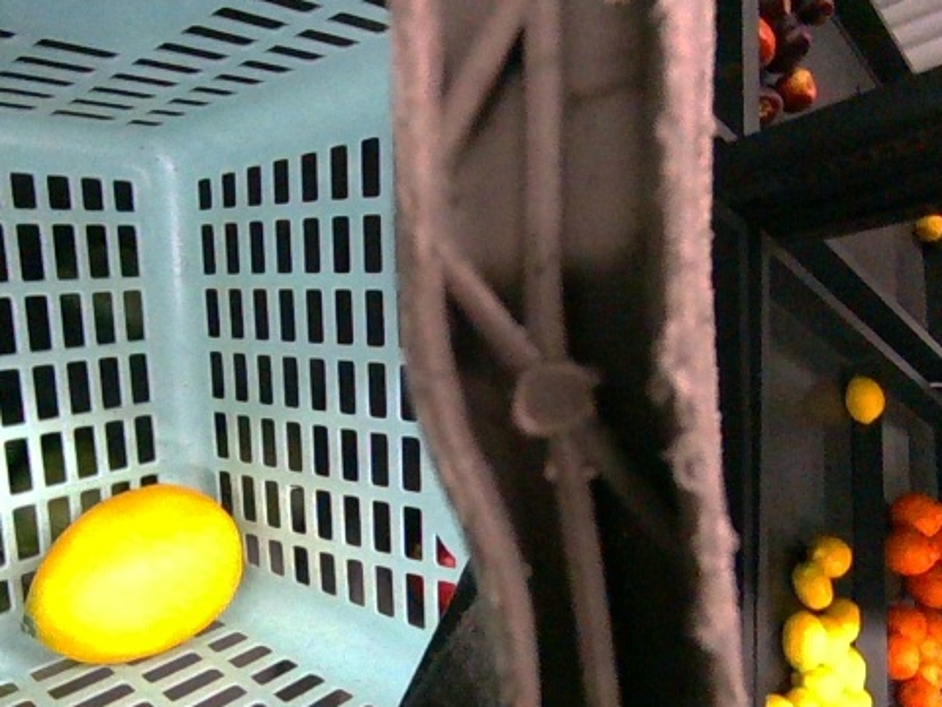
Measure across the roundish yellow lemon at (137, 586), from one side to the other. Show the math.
True span: about 6.3 cm
Edge pixels: (96, 504), (168, 648)
Span in pixels = sqrt((168 - 96)^2 + (648 - 504)^2) = 161 px
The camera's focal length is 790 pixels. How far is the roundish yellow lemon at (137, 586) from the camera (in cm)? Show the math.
Depth = focal length * true span / span in pixels = 790 * 6.3 / 161 = 30.9 cm
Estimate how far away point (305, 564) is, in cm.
32.8
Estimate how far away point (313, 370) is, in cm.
30.2
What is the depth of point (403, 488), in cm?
28.7
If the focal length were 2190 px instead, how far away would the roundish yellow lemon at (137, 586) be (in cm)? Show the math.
Depth = focal length * true span / span in pixels = 2190 * 6.3 / 161 = 85.7 cm
